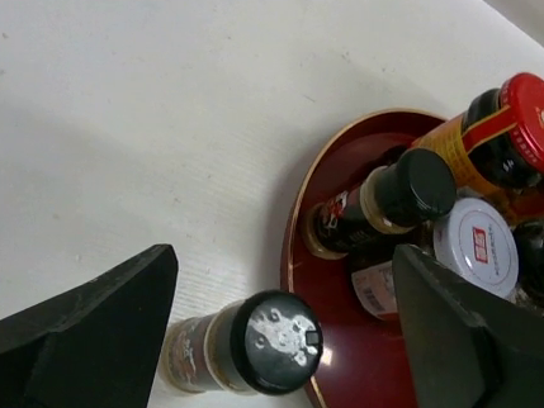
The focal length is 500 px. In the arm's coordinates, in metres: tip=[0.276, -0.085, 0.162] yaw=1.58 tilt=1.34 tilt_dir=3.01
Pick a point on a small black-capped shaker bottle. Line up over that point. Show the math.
Small black-capped shaker bottle: at (255, 346)
Going straight down, the gripper lands at: (143, 327)
Error right in the image ~ 0.016 m
Error up in the image ~ -0.020 m
Image right, in the arm's axes = (cos(yaw), sin(yaw)) = (cos(1.58), sin(1.58)) = (-0.009, 1.000)
Image up, in the arm's axes = (-sin(yaw), cos(yaw)) = (-1.000, -0.009)
Move = error right * image right + error up * image up = 0.016 * (-0.009, 1.000) + (-0.020) * (-1.000, -0.009) = (0.020, 0.016) m
Target = tip + move = (0.276, -0.085) + (0.020, 0.016) = (0.296, -0.069) m
Distance to move = sqrt(0.020**2 + 0.016**2) = 0.026 m
Lined up to begin with (within 0.02 m)? 0.026 >= 0.02, so no
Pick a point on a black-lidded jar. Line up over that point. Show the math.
Black-lidded jar: at (411, 193)
Going straight down, the gripper lands at: (143, 327)
Error right in the image ~ 0.100 m
Error up in the image ~ 0.062 m
Image right, in the arm's axes = (cos(yaw), sin(yaw)) = (cos(1.58), sin(1.58)) = (-0.009, 1.000)
Image up, in the arm's axes = (-sin(yaw), cos(yaw)) = (-1.000, -0.009)
Move = error right * image right + error up * image up = 0.100 * (-0.009, 1.000) + 0.062 * (-1.000, -0.009) = (-0.063, 0.099) m
Target = tip + move = (0.276, -0.085) + (-0.063, 0.099) = (0.213, 0.014) m
Distance to move = sqrt((-0.063)**2 + 0.099**2) = 0.117 m
Lined up to begin with (within 0.02 m)? 0.117 >= 0.02, so no
